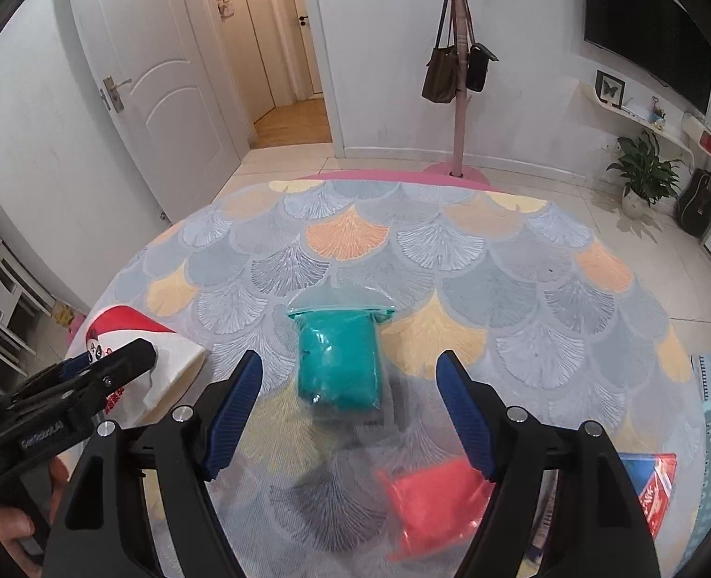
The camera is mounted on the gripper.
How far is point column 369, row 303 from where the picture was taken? ~16.7cm
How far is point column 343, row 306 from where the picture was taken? ~16.8cm
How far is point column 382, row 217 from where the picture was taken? ~20.2cm
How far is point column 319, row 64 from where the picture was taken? ~117.9cm
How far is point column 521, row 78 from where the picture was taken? ~96.0cm
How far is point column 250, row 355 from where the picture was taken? ~10.7cm
